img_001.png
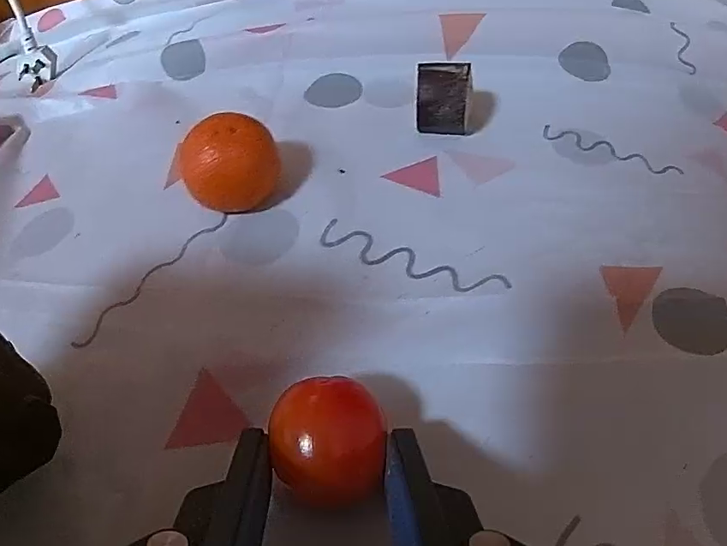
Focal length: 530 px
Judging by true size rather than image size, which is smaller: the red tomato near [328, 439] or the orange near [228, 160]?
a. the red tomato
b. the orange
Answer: a.
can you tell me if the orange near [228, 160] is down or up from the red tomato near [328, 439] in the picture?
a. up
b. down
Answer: a.
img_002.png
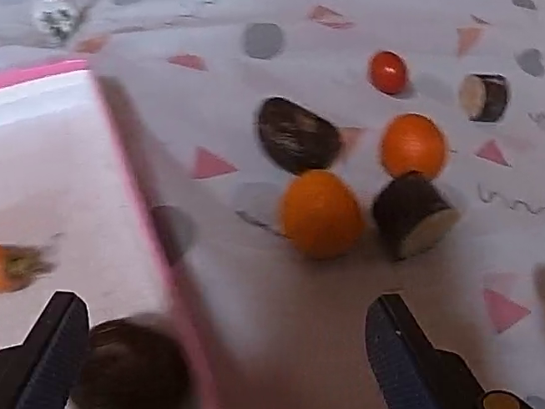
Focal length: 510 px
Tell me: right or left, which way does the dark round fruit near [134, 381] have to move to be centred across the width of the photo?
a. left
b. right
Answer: b.
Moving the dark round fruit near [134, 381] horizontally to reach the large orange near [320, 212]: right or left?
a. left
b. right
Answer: b.
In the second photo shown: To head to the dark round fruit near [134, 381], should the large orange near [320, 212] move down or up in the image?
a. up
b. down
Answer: b.
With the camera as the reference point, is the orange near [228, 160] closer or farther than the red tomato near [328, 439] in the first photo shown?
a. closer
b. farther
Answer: b.
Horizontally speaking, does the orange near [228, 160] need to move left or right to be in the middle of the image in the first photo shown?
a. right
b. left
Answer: a.
